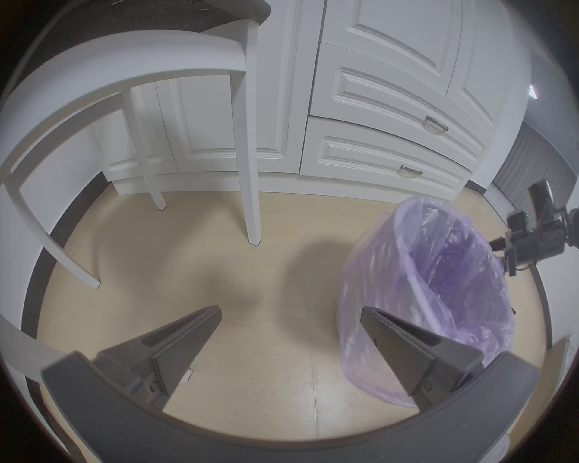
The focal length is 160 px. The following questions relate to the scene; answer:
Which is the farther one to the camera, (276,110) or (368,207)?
(368,207)

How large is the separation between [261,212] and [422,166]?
59.6 centimetres

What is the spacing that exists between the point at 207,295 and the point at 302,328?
209mm

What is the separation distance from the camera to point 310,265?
1.222 ft

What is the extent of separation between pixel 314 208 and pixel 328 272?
231 mm

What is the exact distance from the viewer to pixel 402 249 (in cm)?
11.9

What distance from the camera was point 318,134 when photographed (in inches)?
14.95

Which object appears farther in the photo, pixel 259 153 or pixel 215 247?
pixel 259 153

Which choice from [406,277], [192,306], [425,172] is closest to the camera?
[406,277]

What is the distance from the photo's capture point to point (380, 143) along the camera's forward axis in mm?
391

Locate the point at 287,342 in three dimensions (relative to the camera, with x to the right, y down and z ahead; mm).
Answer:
(-4, 210, 257)

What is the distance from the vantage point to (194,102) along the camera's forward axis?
0.937 ft

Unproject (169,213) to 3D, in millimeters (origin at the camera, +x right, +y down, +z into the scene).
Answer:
(-395, -62, 438)

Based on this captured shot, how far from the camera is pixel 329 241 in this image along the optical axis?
425mm

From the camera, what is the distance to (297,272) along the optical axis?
0.357 meters

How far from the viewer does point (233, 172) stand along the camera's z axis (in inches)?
18.50

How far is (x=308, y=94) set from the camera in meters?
0.298

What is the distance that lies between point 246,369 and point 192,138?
570 millimetres

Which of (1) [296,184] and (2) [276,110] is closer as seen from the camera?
(2) [276,110]

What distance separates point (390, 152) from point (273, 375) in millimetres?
649

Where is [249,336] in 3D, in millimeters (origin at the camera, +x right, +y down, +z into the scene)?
(-76, 199, 258)

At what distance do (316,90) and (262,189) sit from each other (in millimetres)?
346

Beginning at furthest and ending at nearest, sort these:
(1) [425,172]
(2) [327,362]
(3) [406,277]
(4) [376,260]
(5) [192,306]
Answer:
1. (1) [425,172]
2. (5) [192,306]
3. (2) [327,362]
4. (4) [376,260]
5. (3) [406,277]
